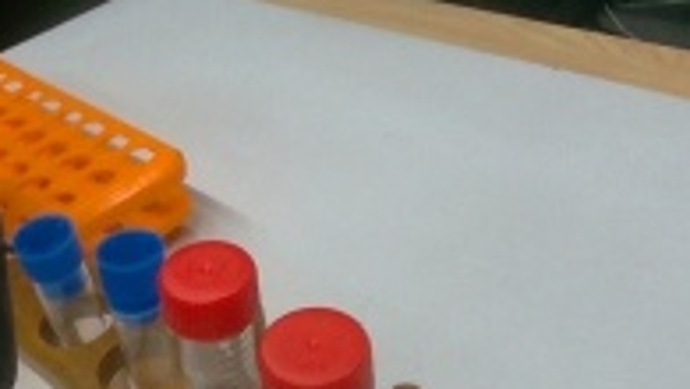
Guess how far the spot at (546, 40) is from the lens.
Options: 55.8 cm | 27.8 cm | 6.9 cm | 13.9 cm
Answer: 55.8 cm
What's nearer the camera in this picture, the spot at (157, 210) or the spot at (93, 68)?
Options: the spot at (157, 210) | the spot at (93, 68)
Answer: the spot at (157, 210)
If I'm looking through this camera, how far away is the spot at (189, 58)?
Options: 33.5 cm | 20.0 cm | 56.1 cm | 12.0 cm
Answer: 56.1 cm
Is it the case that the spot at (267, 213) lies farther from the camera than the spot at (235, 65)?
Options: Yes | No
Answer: No
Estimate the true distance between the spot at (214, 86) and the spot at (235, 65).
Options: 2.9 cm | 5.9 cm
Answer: 2.9 cm
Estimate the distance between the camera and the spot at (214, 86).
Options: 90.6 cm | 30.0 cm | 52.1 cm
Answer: 52.1 cm
